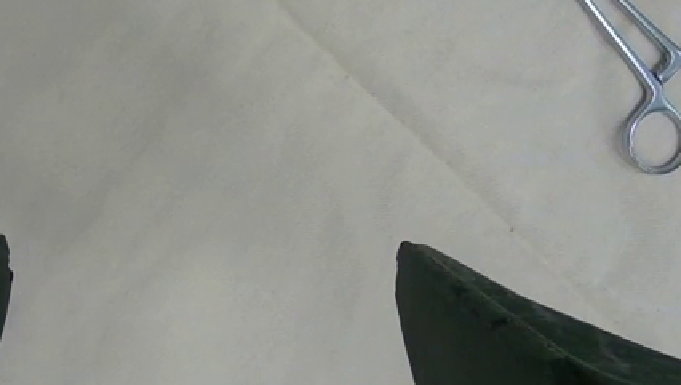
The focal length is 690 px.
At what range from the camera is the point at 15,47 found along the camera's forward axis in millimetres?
219

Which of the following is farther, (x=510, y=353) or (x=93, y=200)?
(x=93, y=200)

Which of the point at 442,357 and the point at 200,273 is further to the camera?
the point at 200,273

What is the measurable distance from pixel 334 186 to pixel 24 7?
0.430ft

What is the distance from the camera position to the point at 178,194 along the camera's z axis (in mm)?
252

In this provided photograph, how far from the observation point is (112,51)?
0.230 m

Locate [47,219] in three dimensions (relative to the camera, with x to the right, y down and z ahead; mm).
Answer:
(-107, 10, 239)

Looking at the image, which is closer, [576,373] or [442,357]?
[576,373]

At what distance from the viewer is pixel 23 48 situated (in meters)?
0.220

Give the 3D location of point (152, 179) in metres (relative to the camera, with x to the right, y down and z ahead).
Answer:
(-0.069, -0.005, 0.247)

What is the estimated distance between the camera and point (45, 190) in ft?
0.774

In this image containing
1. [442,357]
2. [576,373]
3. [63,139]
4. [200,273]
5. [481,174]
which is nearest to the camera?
[576,373]

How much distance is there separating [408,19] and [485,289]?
165 mm

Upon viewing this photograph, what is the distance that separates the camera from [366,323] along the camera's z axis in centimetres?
29.3

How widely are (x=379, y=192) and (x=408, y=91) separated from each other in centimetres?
4.0

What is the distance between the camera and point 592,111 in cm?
29.7

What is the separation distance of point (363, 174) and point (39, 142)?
0.123 metres

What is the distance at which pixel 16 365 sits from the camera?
25.1 cm

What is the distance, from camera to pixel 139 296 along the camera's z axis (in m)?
0.259

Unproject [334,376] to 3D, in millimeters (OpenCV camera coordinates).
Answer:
(-3, 77, 296)

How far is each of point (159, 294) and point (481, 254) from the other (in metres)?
0.133

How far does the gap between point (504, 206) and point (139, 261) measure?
0.487ft

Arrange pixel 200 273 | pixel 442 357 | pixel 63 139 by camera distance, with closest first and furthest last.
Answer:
1. pixel 442 357
2. pixel 63 139
3. pixel 200 273
